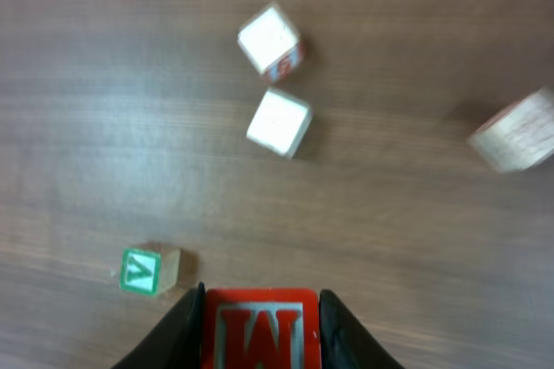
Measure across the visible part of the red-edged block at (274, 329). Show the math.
Physical size ≈ 2.9 cm
Edges: (203, 329), (318, 329)
Apparent size = 318 − 203 = 115 px
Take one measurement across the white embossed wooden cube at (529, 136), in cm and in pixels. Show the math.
Physical size ≈ 3.4 cm
Edges: (507, 107), (546, 158)
Apparent size = √((546 − 507)² + (158 − 107)²) = 64 px
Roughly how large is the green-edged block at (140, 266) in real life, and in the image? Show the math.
Physical size ≈ 2.8 cm
Edges: (137, 292), (143, 252)
Apparent size = √((143 − 137)² + (292 − 252)²) = 40 px
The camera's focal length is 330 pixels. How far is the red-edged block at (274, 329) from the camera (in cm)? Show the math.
Depth = focal length × physical size / apparent size = 330 × 2.9 / 115 = 8.3 cm
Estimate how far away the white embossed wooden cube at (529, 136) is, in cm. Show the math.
Depth = focal length × physical size / apparent size = 330 × 3.4 / 64 = 17.5 cm
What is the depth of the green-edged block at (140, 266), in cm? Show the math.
Depth = focal length × physical size / apparent size = 330 × 2.8 / 40 = 23.1 cm
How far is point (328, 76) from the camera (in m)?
0.233
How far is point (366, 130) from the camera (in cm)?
22.6
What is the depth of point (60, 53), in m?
0.281
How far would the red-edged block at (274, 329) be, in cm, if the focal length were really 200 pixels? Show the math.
Depth = focal length × physical size / apparent size = 200 × 2.9 / 115 = 5.0 cm
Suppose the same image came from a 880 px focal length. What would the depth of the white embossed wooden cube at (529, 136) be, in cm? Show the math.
Depth = focal length × physical size / apparent size = 880 × 3.4 / 64 = 46.8 cm
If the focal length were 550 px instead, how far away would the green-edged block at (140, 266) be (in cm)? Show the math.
Depth = focal length × physical size / apparent size = 550 × 2.8 / 40 = 38.5 cm
